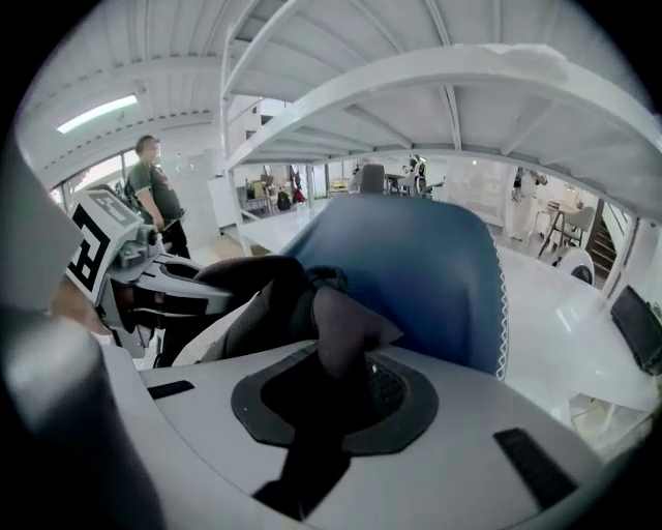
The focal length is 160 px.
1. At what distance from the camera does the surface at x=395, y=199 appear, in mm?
around 200 millimeters
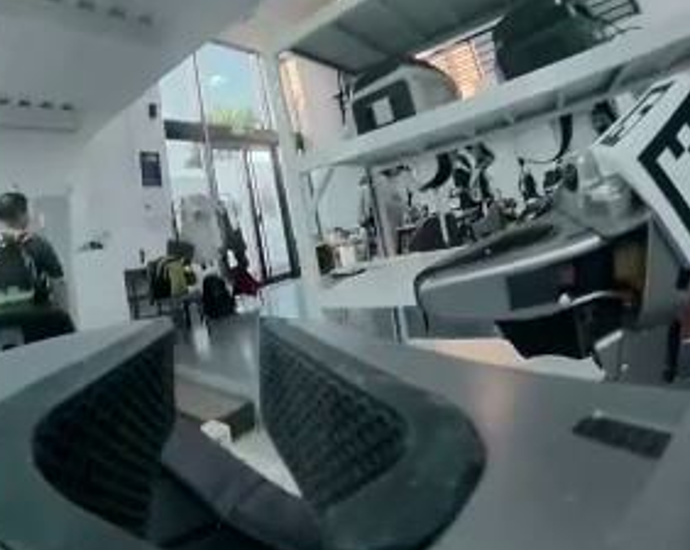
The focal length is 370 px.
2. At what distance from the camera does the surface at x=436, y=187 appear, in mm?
around 1645 millimeters
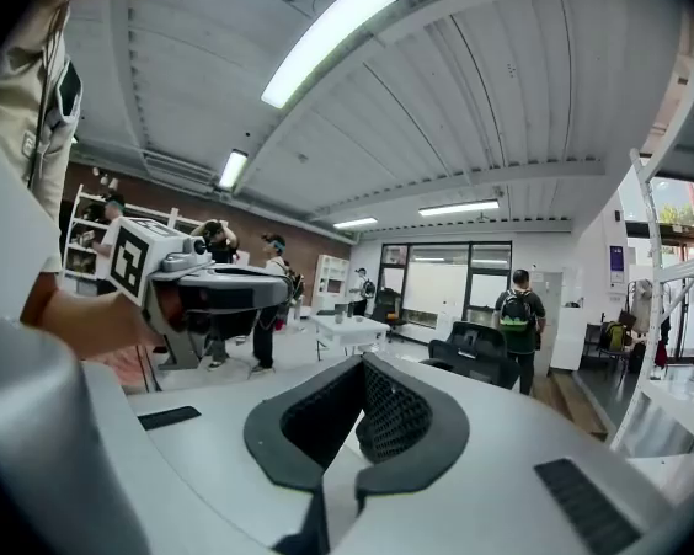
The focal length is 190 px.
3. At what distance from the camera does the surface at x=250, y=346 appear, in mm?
around 2884 millimeters
